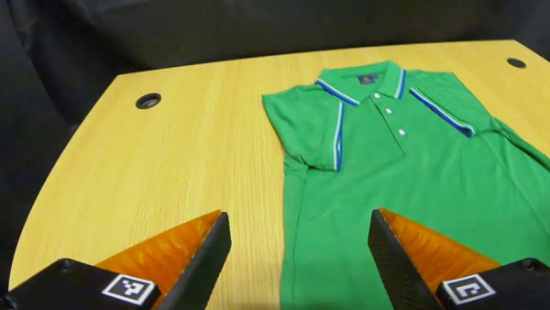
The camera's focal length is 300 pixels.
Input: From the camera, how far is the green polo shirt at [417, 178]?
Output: Around 0.307 m.
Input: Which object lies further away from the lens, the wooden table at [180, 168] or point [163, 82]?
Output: Point [163, 82].
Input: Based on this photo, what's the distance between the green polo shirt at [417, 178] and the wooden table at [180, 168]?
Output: Roughly 0.290 m.
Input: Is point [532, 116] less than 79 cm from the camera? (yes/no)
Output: yes
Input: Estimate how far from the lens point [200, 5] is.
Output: I'd estimate 0.509 m.
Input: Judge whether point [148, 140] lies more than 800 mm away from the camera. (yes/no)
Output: no
